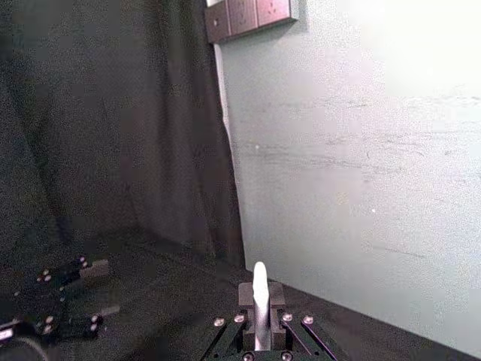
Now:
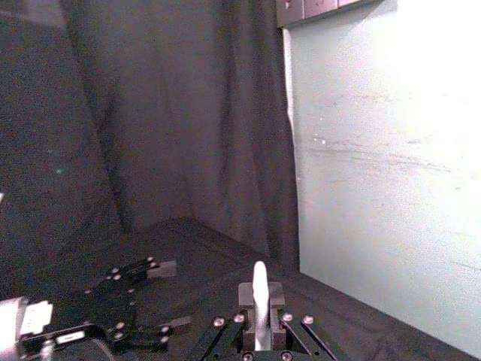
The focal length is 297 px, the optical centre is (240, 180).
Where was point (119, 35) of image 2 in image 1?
[49, 47]
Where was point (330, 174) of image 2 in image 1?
[265, 175]
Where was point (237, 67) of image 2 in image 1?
[173, 78]
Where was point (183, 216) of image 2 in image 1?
[127, 225]
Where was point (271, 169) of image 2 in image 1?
[212, 174]
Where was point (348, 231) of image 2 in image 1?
[284, 227]
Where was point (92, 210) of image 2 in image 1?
[28, 224]
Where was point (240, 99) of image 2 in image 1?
[178, 109]
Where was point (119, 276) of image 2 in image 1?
[49, 277]
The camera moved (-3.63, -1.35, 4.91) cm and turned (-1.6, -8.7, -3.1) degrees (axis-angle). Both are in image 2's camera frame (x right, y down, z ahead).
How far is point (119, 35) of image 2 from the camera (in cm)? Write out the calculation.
Match in image 1: (49, 47)
Lens distortion: small
Corrected for the turn = (49, 47) rotated by (1.6, 8.7, 3.1) degrees = (112, 39)
Parallax in x = 112 - 119 = -7 px, too small to triangulate
Depth by eye ≈ 64.8 cm
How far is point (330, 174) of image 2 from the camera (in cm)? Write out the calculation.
Match in image 1: (265, 175)
Lens distortion: small
Corrected for the turn = (265, 175) rotated by (1.6, 8.7, 3.1) degrees = (312, 169)
Parallax in x = 312 - 330 = -18 px
Pixels from centre = 312 - 240 = 72 px
Depth = (focal length × move right - pixels from centre × move ahead) / parallax = (297 × (-3.63) - 72 × 4.91) / (-18) = (-1078.11 - 353.52) / (-18) = -1431.63 / (-18) = 79.5 cm
